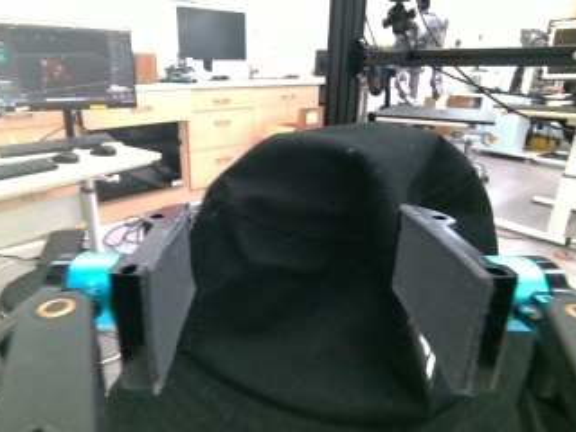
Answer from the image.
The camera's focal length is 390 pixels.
- farther target (the point at (x=288, y=276), the point at (x=22, y=141)): the point at (x=22, y=141)
- the point at (x=202, y=326) compared to the point at (x=332, y=92), nearer: the point at (x=202, y=326)
- the point at (x=510, y=177) distance to camera: 3891 millimeters
- the point at (x=378, y=220) depth: 184 millimeters
- the point at (x=333, y=342) depth: 184 millimeters
